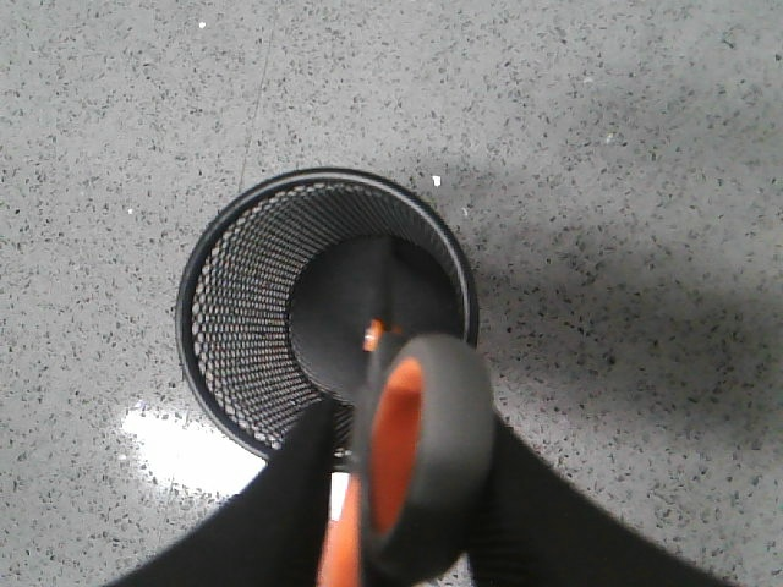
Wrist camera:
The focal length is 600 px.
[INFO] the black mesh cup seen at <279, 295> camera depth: 0.252 meters
